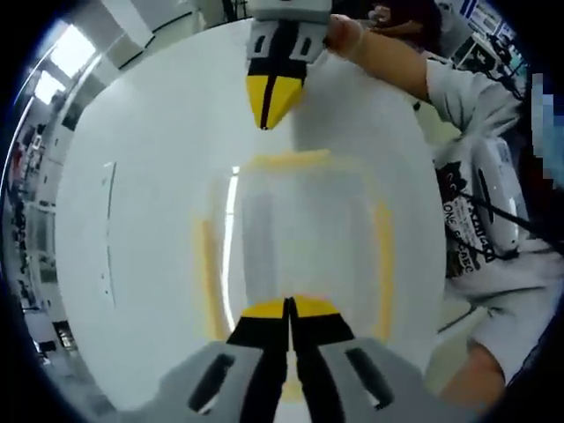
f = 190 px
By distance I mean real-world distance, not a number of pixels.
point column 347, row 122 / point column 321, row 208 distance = 126mm
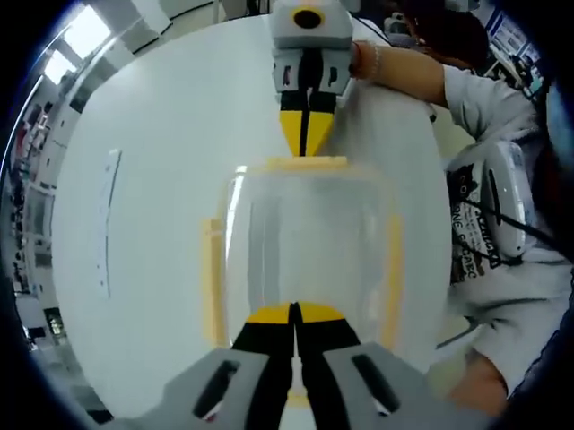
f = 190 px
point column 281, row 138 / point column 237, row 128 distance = 64mm
